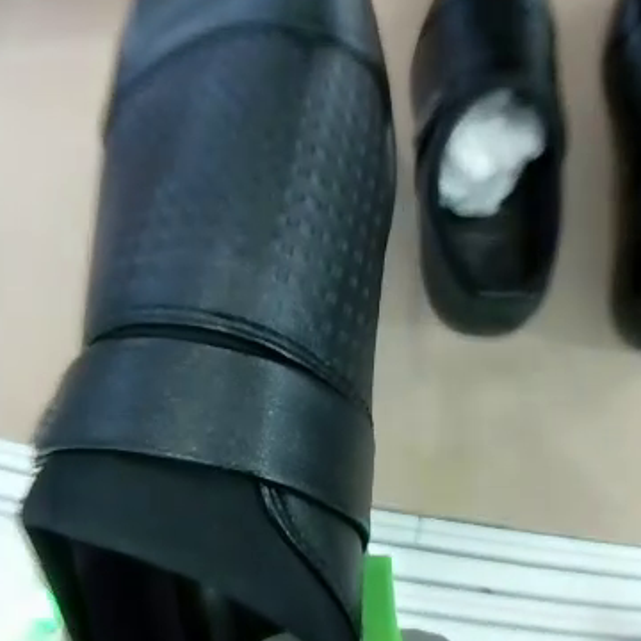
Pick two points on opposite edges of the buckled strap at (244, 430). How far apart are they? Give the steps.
Real size ≈ 6.1 cm
Opposite edges: (62, 383), (372, 463)
Size in the image = √((372 − 62)² + (463 − 383)²) = 320 px
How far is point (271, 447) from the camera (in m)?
0.105
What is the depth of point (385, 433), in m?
0.407
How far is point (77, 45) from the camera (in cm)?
39.8
